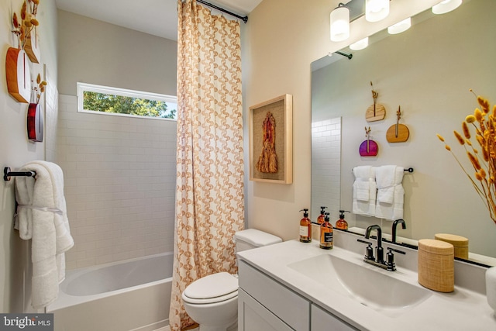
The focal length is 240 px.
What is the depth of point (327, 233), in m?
1.393
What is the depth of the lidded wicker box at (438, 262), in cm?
91.8
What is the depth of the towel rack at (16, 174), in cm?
86.5
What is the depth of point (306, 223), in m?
1.537
